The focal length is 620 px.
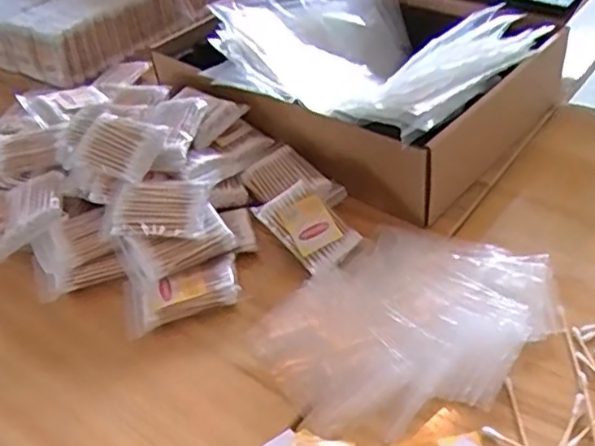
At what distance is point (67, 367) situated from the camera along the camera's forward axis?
47.1 centimetres

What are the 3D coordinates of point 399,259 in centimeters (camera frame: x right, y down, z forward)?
(8.2, 3.0, 50.0)

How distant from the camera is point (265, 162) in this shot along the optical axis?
23.30 inches

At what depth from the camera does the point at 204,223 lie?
511 millimetres

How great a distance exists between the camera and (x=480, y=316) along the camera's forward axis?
43.8 cm

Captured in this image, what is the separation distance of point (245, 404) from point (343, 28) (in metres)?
0.458

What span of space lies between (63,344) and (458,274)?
31.1cm

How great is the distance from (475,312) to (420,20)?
16.12 inches

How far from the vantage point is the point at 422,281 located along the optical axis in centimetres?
47.2

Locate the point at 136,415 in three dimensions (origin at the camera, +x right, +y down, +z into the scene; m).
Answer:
(-0.112, 0.133, 0.430)

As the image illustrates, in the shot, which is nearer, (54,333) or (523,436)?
(523,436)

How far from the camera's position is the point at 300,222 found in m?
0.509

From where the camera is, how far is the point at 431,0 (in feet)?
2.368

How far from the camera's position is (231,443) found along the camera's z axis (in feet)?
1.328

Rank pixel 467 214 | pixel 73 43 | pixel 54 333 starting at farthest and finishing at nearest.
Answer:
1. pixel 73 43
2. pixel 467 214
3. pixel 54 333

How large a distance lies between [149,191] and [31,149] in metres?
0.160

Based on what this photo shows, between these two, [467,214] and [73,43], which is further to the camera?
[73,43]

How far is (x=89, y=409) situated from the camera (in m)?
0.441

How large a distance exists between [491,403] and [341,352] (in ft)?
0.342

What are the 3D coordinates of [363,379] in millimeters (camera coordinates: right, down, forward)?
(45, 105, 416)

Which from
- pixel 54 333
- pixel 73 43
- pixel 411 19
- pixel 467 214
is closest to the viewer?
pixel 54 333

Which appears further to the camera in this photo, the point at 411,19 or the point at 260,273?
the point at 411,19

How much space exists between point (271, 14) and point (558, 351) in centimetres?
46.1
